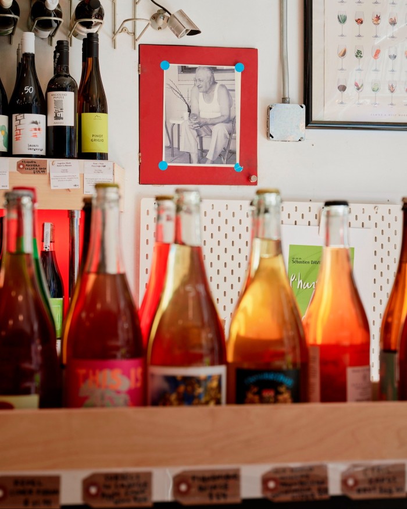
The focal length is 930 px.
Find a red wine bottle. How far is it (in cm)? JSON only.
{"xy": [27, 106], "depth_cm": 234.6}
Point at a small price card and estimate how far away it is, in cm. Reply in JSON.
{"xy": [207, 487], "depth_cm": 105.3}
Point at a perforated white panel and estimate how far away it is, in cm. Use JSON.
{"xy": [237, 247], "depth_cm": 248.5}
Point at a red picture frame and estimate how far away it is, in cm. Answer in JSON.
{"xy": [168, 128], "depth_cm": 249.9}
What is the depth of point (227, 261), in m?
2.480
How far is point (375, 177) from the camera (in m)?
2.611
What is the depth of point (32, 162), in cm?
216.9
